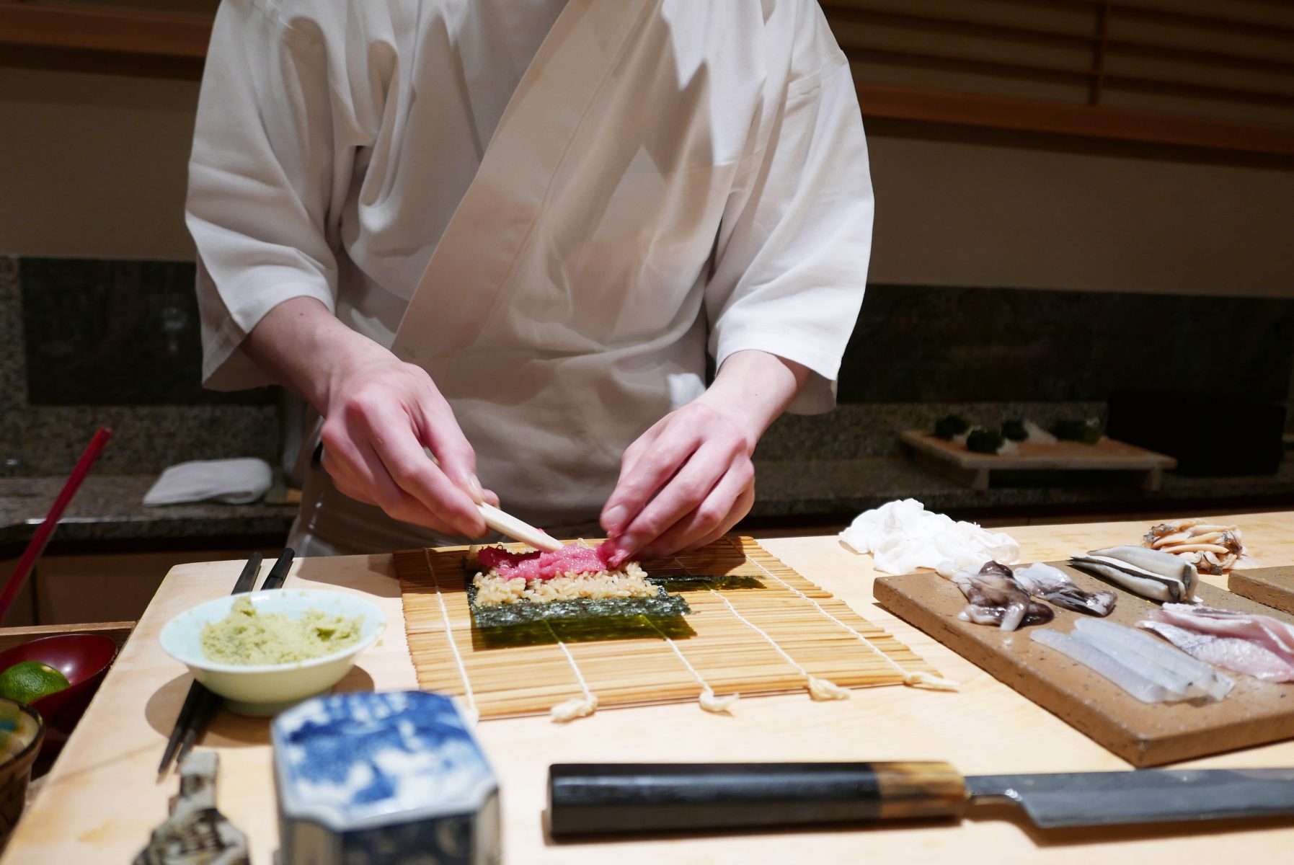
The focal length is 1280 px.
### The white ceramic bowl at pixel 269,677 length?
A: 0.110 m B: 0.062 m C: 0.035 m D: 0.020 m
A

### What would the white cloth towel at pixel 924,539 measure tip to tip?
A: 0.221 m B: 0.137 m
B

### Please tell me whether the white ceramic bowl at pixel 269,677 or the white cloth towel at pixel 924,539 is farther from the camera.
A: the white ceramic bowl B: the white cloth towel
B

